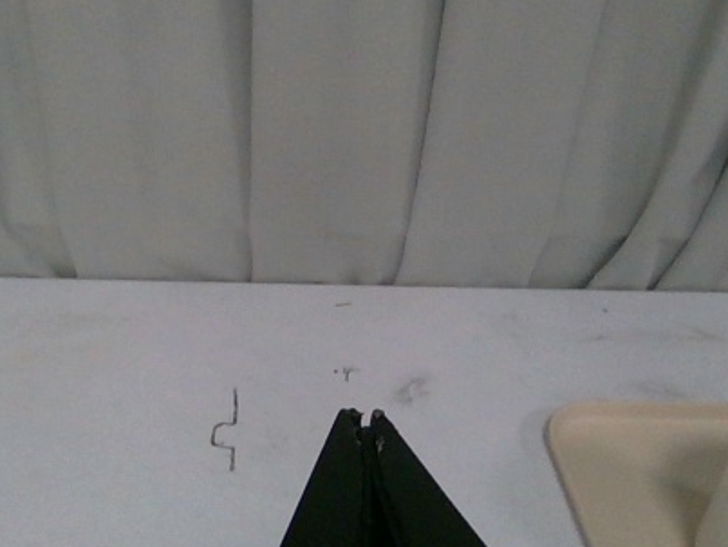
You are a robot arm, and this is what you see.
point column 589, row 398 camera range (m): 0.51
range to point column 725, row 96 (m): 0.50
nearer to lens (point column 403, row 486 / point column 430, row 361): point column 403, row 486
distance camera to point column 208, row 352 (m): 0.51
